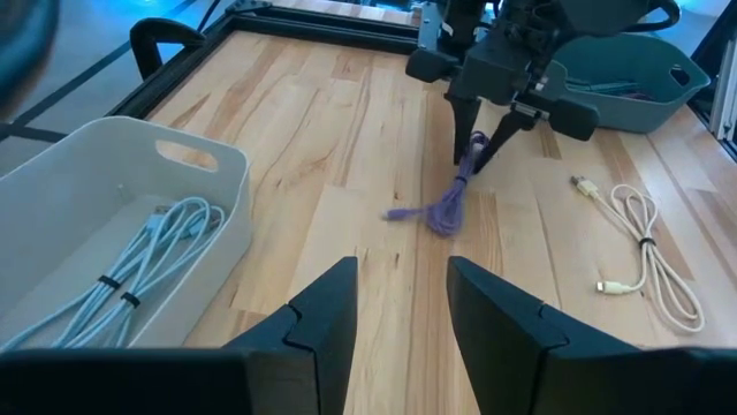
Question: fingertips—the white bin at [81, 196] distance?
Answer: 30.7 cm

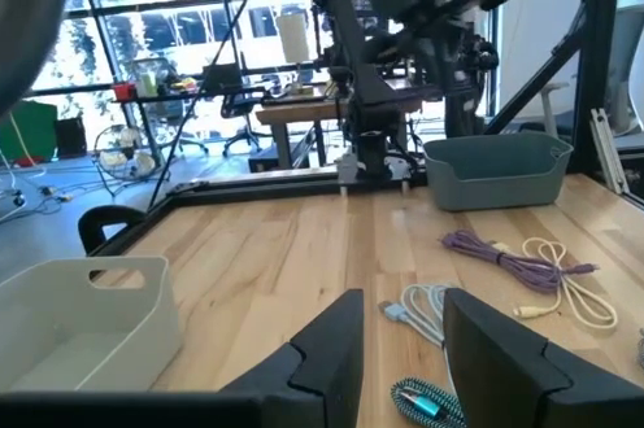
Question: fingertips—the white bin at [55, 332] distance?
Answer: 42.2 cm

